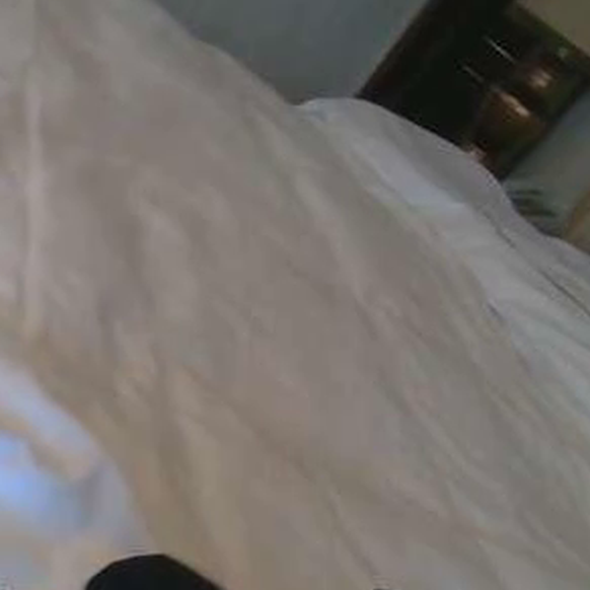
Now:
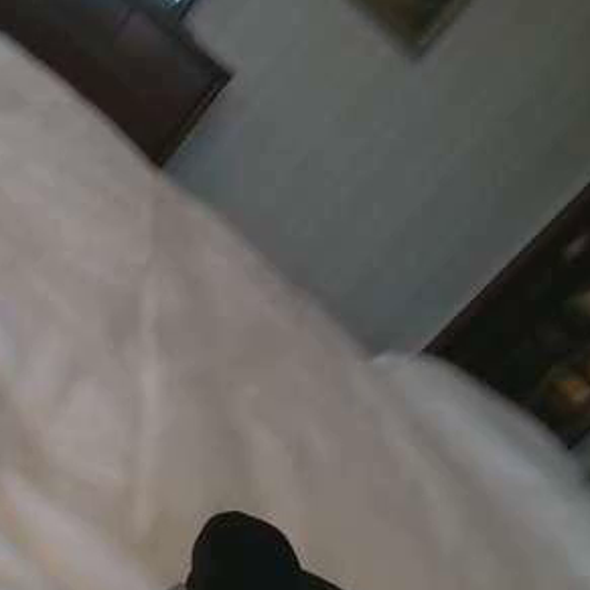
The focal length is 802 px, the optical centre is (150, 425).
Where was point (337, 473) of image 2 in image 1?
[239, 244]
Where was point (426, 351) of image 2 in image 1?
[368, 84]
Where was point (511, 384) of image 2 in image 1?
[456, 108]
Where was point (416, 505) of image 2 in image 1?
[323, 262]
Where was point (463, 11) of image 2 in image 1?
out of view
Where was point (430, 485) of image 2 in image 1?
[341, 238]
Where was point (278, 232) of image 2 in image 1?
out of view
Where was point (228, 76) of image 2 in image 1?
out of view
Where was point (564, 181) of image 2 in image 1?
out of view
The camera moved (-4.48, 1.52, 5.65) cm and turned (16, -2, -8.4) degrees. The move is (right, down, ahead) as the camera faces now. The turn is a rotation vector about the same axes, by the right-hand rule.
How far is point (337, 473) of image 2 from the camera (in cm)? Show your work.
Match in image 1: (239, 244)
Lens distortion: small
With the camera's turn undone = (239, 244) rotated by (-16, 2, 8.4) degrees = (274, 487)
Disparity in x = 274 - 337 = -63 px
Pixels from centre = 274 - 150 = 124 px
Depth = (focal length · move right - pixels from centre · move ahead) / disparity = (802 · (-4.48) - 124 · 5.65) / (-63) = (-3592.96 - 700.6) / (-63) = -4293.56 / (-63) = 68.2 cm
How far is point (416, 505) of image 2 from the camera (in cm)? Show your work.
Match in image 1: (323, 262)
Lens distortion: small
With the camera's turn undone = (323, 262) rotated by (-16, 2, 8.4) degrees = (356, 516)
Disparity in x = 356 - 416 = -60 px
Pixels from centre = 356 - 150 = 206 px
Depth = (focal length · move right - pixels from centre · move ahead) / disparity = (802 · (-4.48) - 206 · 5.65) / (-60) = (-3592.96 - 1163.9) / (-60) = -4756.86 / (-60) = 79.3 cm
